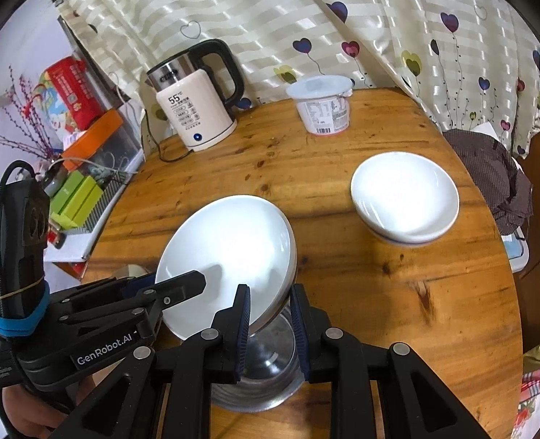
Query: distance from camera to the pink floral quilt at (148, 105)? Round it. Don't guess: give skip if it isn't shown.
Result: skip
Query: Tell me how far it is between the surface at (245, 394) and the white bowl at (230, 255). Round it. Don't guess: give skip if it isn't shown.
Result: 12 centimeters
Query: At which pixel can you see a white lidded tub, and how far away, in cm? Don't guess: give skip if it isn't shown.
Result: (323, 103), 32 centimeters
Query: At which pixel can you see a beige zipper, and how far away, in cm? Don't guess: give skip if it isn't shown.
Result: skip
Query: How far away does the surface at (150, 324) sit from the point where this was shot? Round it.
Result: 9 centimeters
